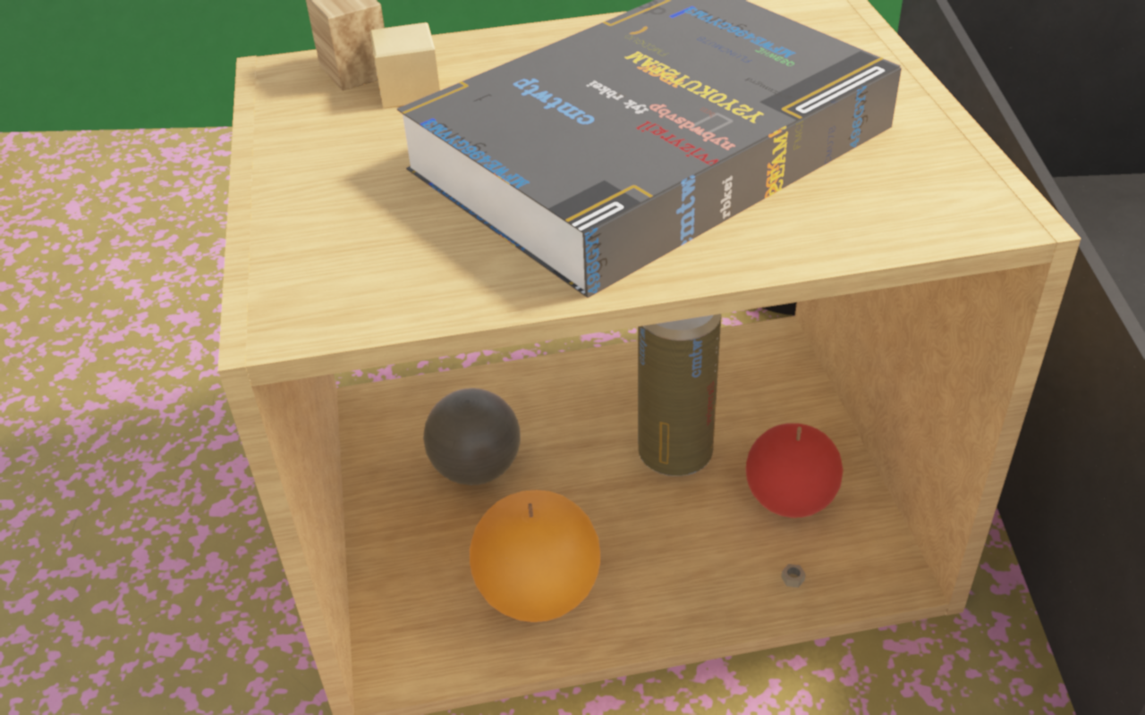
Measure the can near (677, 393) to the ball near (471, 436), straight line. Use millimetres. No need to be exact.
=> 138 mm
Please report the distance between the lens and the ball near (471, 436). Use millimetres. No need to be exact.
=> 756 mm
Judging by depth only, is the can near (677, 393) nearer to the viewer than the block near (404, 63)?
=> No
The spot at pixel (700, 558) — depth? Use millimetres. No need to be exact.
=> 745 mm
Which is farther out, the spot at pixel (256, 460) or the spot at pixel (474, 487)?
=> The spot at pixel (474, 487)
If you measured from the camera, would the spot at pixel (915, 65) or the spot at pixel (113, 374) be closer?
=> The spot at pixel (915, 65)
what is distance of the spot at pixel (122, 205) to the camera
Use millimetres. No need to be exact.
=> 1103 mm
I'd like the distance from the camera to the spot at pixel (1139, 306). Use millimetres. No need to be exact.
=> 927 mm
